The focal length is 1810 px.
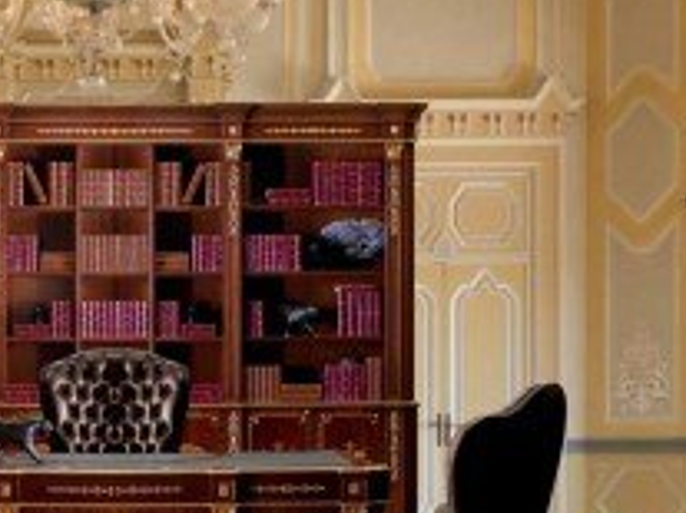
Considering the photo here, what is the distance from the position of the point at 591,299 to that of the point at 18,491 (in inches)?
220

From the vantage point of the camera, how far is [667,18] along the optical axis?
470 inches

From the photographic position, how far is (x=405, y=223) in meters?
11.0

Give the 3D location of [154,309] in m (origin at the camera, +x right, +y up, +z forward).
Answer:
(-1.12, -0.32, 10.78)

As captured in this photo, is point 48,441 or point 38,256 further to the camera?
point 38,256

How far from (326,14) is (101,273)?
8.30 ft

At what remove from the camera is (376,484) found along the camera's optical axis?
25.6ft

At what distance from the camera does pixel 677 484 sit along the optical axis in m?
11.9

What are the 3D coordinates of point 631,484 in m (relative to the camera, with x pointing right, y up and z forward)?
(1.85, -1.48, 11.99)

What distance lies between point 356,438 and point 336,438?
0.39 ft

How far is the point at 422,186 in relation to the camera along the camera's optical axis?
477 inches

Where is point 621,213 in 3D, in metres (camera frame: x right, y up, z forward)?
(1.78, 0.27, 12.06)

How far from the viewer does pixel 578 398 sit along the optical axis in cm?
1210

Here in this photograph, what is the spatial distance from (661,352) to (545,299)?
0.81 m

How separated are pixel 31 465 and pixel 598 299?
548 cm

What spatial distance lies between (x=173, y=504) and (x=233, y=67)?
16.2 feet

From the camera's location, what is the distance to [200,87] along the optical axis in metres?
11.8

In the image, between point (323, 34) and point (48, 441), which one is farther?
point (323, 34)

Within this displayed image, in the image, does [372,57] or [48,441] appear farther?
[372,57]

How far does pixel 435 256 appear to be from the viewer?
12.1 metres

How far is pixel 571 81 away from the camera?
12204mm
